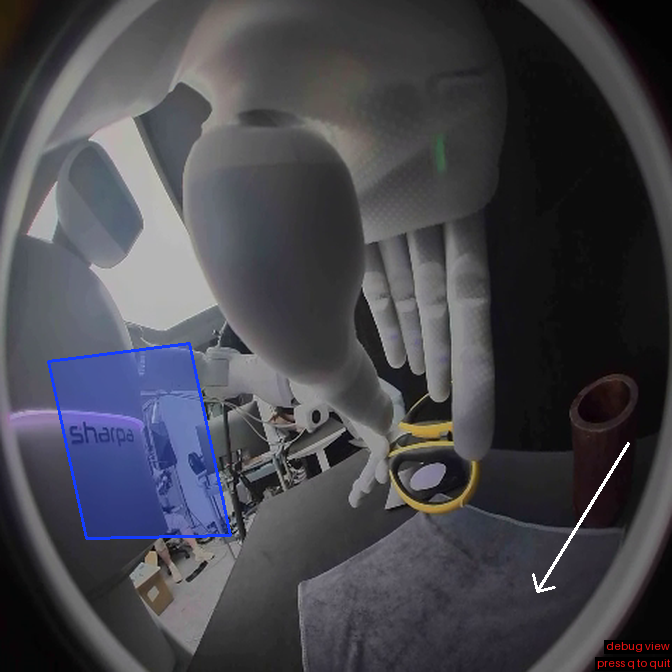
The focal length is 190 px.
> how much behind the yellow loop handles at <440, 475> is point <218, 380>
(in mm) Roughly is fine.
90
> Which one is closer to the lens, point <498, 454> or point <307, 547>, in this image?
point <498, 454>
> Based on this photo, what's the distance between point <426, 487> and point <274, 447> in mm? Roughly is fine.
1284
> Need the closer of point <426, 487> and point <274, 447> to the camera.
point <426, 487>
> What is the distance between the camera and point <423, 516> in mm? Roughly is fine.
242
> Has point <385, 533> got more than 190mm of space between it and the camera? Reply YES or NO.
YES
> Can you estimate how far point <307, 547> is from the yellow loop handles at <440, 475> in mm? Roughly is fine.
302
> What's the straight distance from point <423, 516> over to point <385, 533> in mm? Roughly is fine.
70
